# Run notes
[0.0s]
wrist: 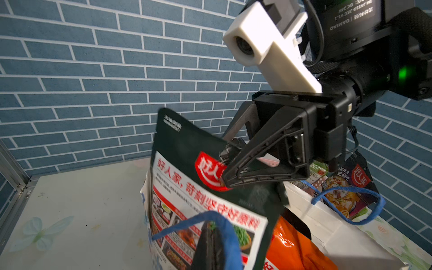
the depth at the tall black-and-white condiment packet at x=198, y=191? 14.8 centimeters
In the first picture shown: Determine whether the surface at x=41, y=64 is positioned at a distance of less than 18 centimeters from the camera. Nope
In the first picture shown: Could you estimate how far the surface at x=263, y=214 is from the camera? 13.9 centimeters
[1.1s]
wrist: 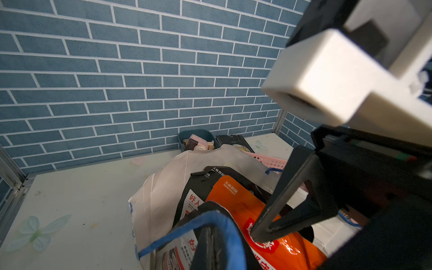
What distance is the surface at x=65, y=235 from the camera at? 37.7 centimeters
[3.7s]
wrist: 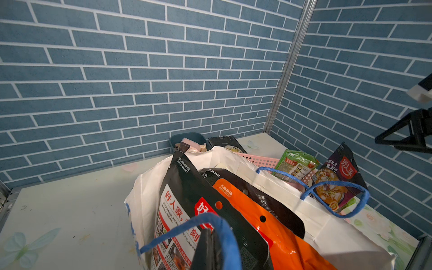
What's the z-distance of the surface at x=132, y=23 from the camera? 42.8 centimeters
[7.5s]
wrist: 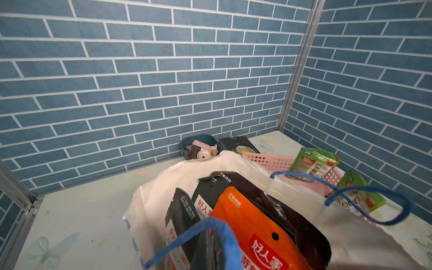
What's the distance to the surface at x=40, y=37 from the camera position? 35.7 centimeters
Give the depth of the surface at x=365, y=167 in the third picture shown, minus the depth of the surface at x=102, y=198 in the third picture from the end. 16.4 centimeters
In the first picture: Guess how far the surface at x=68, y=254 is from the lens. 35.8 centimeters
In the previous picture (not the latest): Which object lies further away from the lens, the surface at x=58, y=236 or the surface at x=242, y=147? The surface at x=242, y=147
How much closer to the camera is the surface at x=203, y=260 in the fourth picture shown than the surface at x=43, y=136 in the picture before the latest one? 38.4 centimeters
